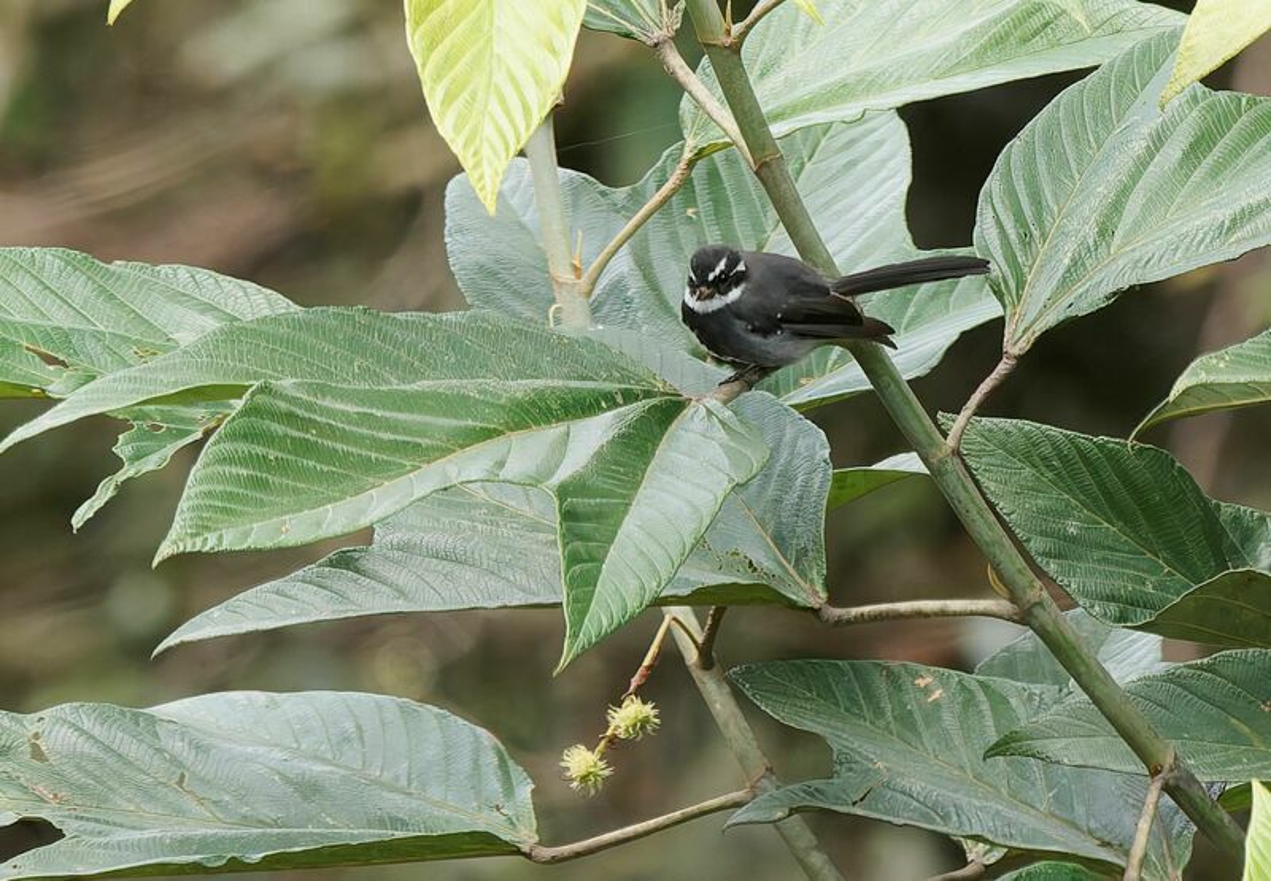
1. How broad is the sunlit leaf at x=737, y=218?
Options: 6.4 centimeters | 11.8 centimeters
11.8 centimeters
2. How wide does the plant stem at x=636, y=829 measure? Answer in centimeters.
0.6 centimeters
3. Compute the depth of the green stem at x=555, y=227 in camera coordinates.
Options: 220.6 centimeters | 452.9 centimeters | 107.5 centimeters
107.5 centimeters
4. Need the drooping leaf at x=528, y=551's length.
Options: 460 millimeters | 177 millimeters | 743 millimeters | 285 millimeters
285 millimeters
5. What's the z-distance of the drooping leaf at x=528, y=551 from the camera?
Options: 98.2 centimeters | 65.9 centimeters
98.2 centimeters
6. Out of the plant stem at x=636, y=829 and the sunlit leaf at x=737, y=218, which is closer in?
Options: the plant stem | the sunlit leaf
the plant stem
